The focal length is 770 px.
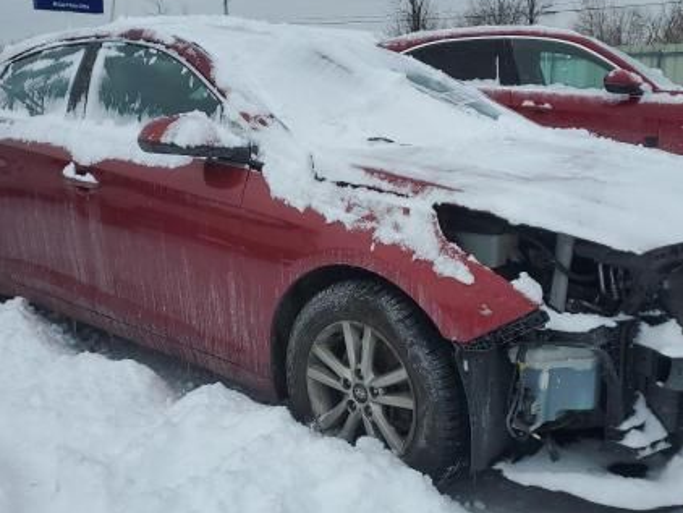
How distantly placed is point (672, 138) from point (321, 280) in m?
4.33

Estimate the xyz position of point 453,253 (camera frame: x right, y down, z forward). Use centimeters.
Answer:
(33, -1, 228)

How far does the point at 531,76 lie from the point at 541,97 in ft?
0.87

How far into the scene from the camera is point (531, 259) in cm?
239

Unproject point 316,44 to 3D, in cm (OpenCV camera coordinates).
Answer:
(-11, -97, 350)

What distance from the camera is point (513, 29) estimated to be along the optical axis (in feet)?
21.6

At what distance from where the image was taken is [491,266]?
2.32m

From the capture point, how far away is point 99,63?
353 centimetres

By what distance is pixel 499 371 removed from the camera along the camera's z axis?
2.28 m

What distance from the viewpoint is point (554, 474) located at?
2.27m

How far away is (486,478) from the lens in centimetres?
277

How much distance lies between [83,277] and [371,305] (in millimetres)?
1670

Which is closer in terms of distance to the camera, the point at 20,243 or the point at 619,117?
the point at 20,243

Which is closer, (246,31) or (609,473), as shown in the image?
(609,473)

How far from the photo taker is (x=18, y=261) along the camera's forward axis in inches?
153

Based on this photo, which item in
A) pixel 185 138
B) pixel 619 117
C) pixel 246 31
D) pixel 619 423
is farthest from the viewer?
pixel 619 117

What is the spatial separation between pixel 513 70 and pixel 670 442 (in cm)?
477

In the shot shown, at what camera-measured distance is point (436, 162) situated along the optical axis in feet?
8.95

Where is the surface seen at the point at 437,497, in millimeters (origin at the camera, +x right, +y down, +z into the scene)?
(296, 742, 2358)

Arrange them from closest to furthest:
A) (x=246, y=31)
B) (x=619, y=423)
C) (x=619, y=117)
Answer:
1. (x=619, y=423)
2. (x=246, y=31)
3. (x=619, y=117)

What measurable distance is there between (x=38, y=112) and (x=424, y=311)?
8.04 ft

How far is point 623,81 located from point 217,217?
4.18 m

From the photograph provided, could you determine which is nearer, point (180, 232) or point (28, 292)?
point (180, 232)
